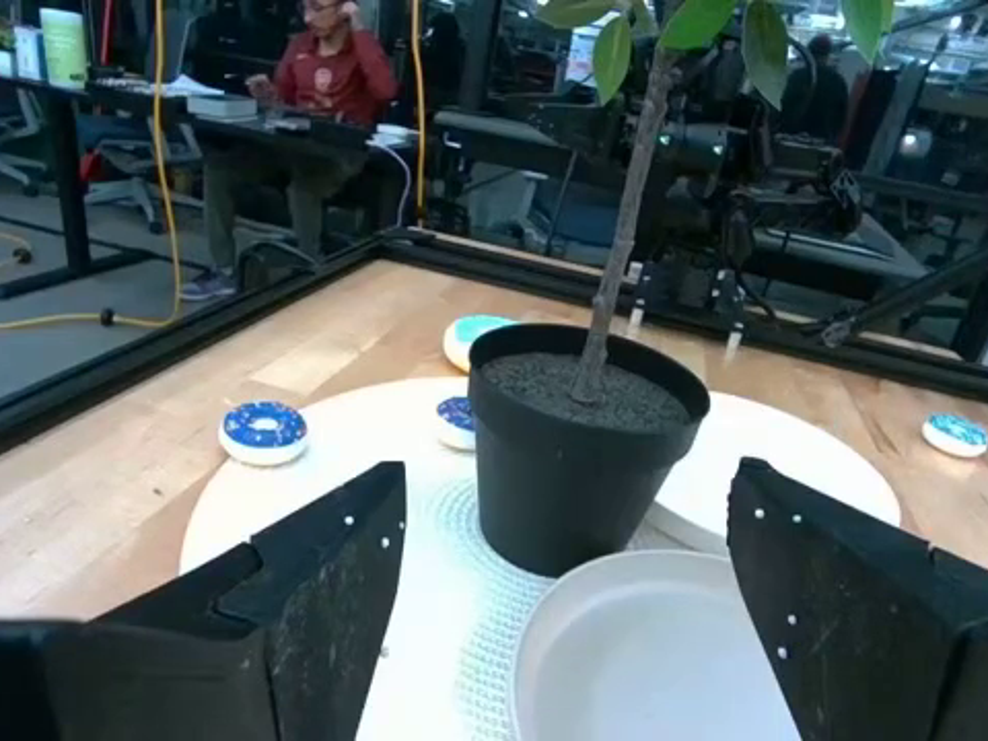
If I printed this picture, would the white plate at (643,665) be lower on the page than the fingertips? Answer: yes
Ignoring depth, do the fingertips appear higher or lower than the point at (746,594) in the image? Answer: higher
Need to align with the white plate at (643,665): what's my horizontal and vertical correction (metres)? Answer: 0.048 m right; 0.165 m down
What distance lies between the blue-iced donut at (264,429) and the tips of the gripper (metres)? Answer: approx. 0.318 m
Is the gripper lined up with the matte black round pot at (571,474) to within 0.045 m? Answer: no
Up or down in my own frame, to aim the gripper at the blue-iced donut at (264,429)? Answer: down
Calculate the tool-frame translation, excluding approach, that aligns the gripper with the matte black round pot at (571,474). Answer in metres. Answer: 0.017 m right; 0.088 m down
